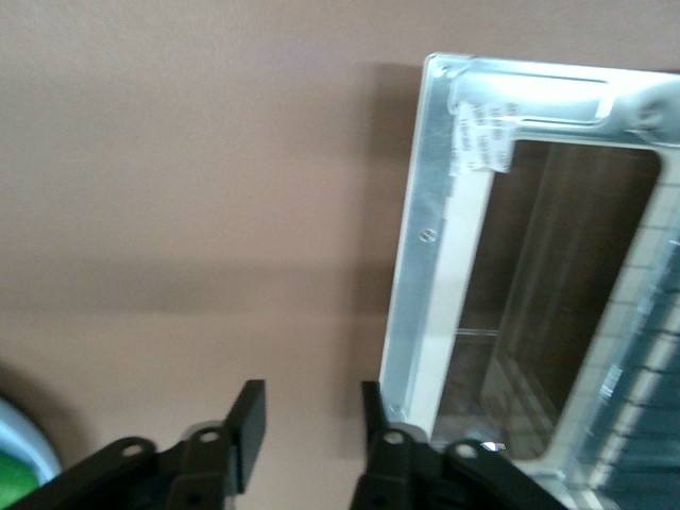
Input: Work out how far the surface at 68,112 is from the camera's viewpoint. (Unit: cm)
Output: 20.8cm
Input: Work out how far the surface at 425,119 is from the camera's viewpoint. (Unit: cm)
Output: 18.7cm
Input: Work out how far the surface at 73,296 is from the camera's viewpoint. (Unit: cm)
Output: 25.1cm
